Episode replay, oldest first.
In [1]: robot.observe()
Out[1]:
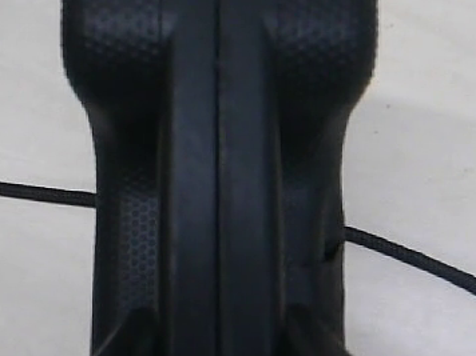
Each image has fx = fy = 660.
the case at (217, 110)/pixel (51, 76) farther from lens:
Pixel (51, 76)
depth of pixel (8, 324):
12.7 inches
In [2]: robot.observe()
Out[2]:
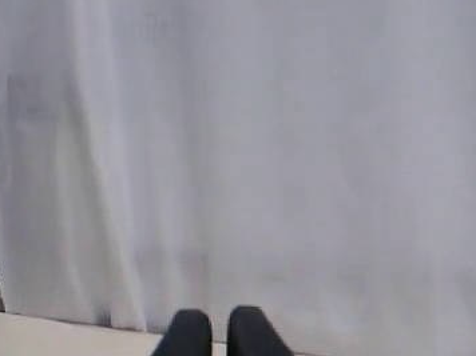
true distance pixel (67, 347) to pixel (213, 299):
8.3 inches
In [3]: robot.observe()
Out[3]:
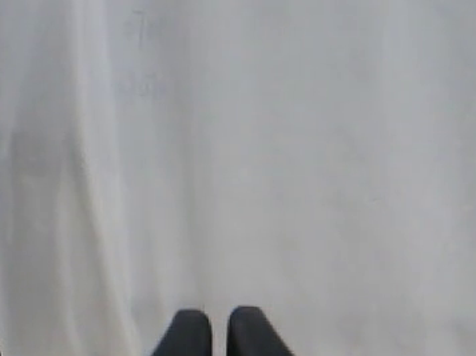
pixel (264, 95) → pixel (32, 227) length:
15.8 inches
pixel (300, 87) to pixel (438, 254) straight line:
9.2 inches
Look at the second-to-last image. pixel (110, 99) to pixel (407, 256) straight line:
16.1 inches
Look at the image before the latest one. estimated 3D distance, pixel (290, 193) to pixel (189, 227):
5.9 inches
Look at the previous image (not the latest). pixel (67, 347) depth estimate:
34.3 inches
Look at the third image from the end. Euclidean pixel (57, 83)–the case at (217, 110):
10.4 inches
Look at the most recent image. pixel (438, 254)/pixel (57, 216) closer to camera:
Pixel (438, 254)
